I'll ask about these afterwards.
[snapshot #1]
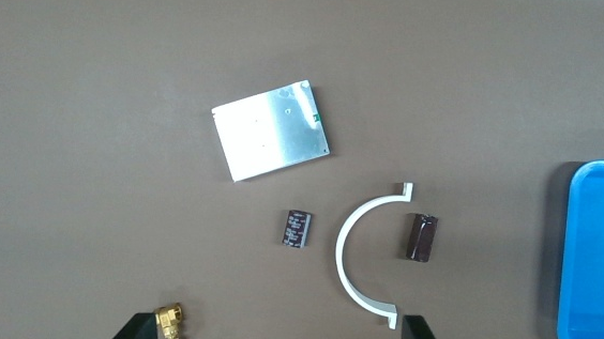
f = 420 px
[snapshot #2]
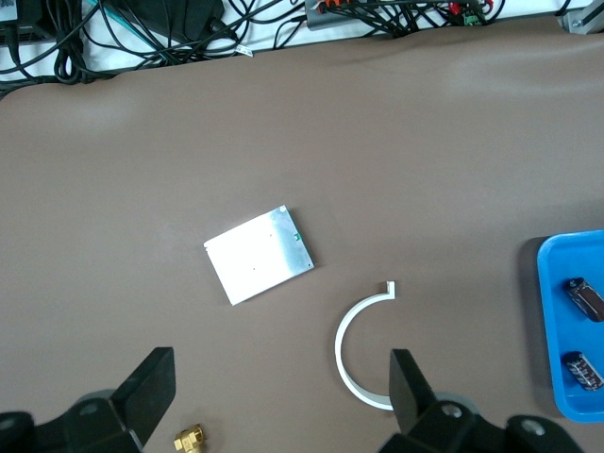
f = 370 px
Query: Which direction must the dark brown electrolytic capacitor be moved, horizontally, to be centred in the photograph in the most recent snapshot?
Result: Left.
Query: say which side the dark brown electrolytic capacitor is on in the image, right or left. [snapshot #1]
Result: Right.
